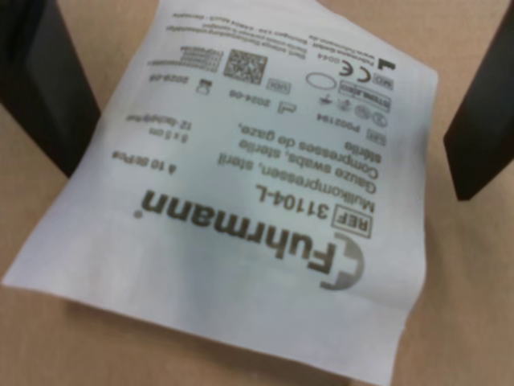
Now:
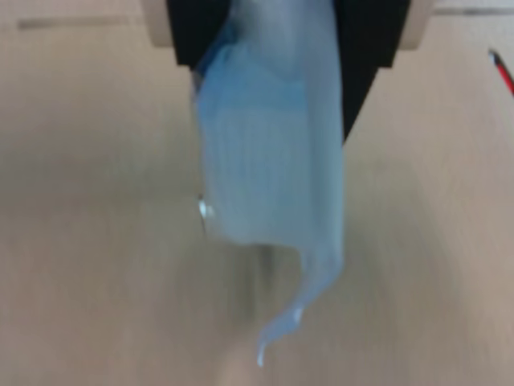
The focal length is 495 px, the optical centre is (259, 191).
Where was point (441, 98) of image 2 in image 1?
out of view
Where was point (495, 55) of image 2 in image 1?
out of view
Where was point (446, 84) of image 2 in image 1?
out of view
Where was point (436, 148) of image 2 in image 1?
[440, 25]
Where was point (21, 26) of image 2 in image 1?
out of view
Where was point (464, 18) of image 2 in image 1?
out of view
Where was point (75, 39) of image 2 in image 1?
out of view
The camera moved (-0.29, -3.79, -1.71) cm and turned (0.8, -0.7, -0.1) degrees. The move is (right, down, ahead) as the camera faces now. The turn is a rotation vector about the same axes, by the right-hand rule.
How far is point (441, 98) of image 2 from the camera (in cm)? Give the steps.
In image 1: out of view, so can't triangulate
Depth ≈ 20.4 cm
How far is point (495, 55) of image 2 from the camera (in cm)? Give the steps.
In image 1: out of view, so can't triangulate
Depth ≈ 22.7 cm
